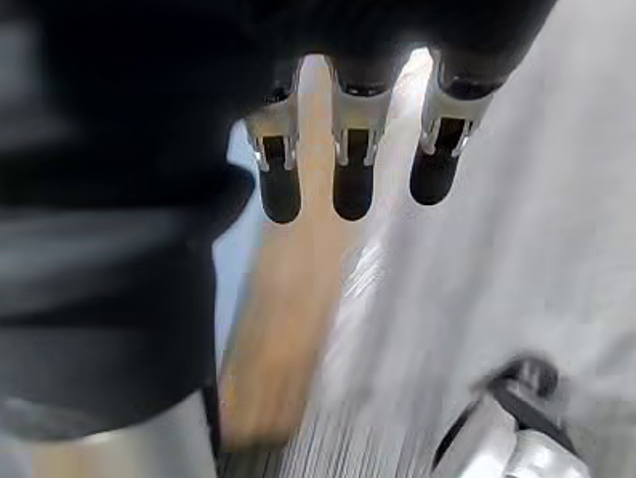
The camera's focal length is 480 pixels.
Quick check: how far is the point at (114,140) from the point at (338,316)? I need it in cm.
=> approx. 61.0 cm
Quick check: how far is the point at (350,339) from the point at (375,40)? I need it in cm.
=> approx. 58.3 cm
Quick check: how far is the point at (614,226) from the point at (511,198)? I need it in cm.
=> approx. 11.4 cm
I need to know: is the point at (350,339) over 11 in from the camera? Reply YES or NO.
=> YES
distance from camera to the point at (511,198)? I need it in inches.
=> approx. 22.9 in
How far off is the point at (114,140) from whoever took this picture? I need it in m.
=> approx. 0.057 m
